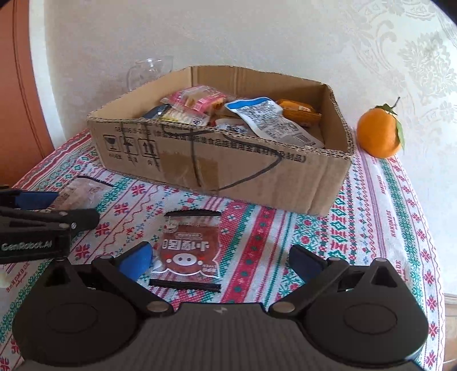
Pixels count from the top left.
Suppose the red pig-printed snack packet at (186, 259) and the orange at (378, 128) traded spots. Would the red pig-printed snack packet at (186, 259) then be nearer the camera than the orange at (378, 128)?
no
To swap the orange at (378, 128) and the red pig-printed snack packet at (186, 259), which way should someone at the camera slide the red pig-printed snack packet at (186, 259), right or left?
right
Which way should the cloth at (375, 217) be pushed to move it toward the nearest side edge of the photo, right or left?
right
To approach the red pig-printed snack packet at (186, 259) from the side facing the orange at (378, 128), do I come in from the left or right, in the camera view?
right
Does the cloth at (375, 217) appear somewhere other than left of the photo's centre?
yes
